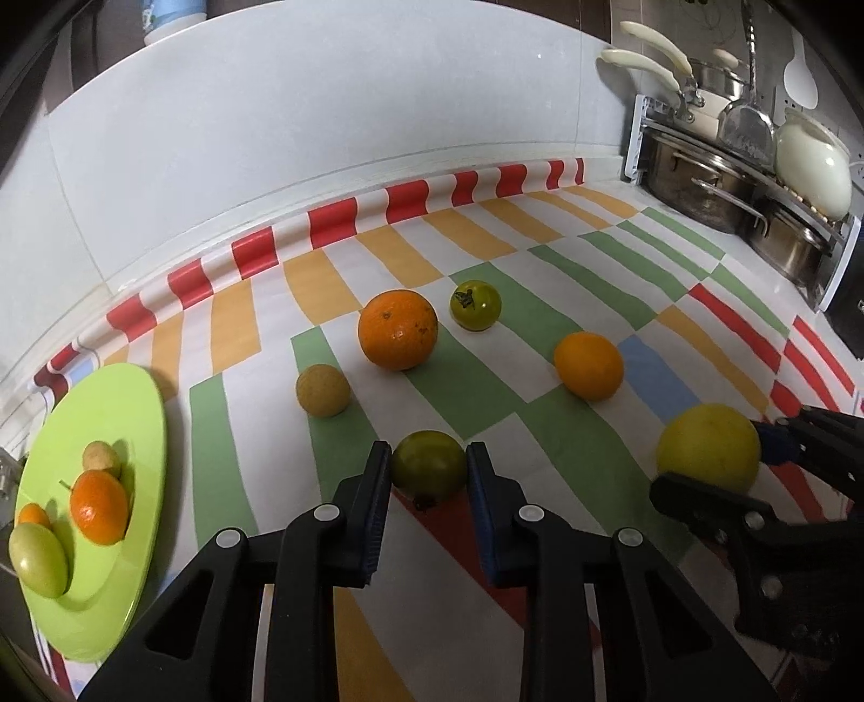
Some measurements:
teleop here, will the dark green fruit at (428,471) fit between the pads at 40 mm open?
yes

how wide the green tomato is (millimeters)? Leave out the unit.
30

Identify whichever of the striped cloth and the tan fruit at (323,390) lies farther from the camera.
striped cloth

Distance of the smaller orange from the lens (millimeters)? Leave out the unit.
143

